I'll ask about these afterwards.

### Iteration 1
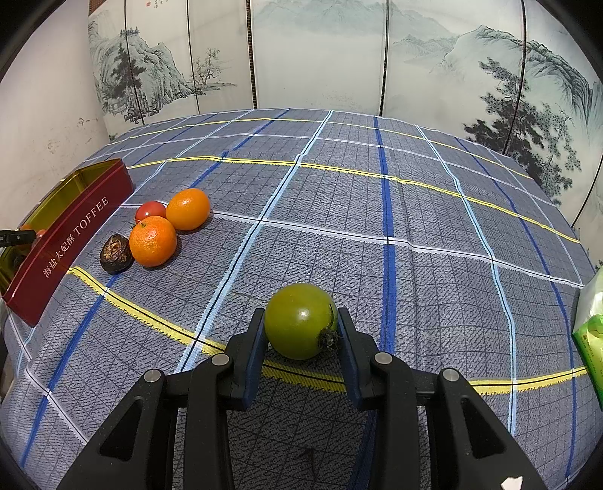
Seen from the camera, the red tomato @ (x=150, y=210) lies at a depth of 16.7 cm.

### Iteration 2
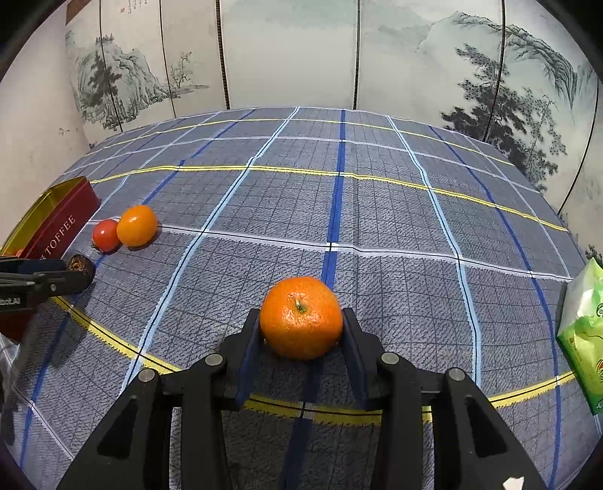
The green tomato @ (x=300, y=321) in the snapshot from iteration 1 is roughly 3.2 cm across.
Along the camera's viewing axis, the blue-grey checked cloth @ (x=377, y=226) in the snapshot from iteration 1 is 18.0 cm out.
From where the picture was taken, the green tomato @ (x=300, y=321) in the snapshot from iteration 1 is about 9.2 cm away.
